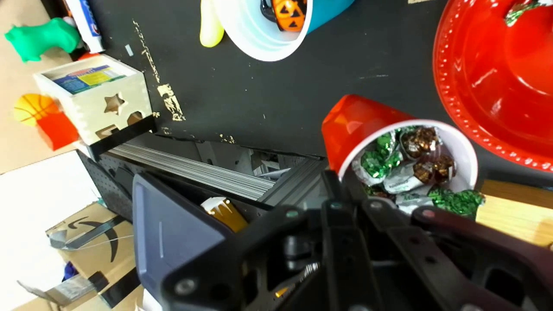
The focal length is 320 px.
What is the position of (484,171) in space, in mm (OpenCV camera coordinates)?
(213, 16, 330)

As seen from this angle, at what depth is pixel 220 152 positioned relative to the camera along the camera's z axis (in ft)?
2.05

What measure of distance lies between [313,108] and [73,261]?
2.782 ft

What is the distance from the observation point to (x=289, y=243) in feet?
0.38

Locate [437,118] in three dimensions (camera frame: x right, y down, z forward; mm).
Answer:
(165, -39, 331)

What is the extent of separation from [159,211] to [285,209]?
59.0cm

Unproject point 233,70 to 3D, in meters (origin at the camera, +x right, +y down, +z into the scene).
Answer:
(-0.070, -0.130, 0.483)

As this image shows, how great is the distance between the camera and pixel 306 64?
0.40 m

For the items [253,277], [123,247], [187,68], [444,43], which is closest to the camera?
[253,277]

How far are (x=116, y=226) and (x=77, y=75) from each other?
1.752 ft

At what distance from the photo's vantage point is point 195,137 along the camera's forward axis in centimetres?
65.7

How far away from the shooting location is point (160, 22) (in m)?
0.53

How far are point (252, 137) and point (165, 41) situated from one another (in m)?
0.22

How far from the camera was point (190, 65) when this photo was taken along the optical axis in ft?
1.77

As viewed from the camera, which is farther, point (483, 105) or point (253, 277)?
point (483, 105)

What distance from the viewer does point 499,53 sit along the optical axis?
260mm

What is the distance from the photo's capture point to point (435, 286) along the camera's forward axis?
0.08 m

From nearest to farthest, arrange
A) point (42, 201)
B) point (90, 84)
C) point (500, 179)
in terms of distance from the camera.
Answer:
point (500, 179) → point (90, 84) → point (42, 201)

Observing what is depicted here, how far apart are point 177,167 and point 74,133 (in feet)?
0.70

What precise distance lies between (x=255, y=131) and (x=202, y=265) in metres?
0.44

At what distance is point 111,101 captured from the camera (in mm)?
634

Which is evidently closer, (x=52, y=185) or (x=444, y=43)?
(x=444, y=43)

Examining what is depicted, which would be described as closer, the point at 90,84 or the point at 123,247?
the point at 90,84
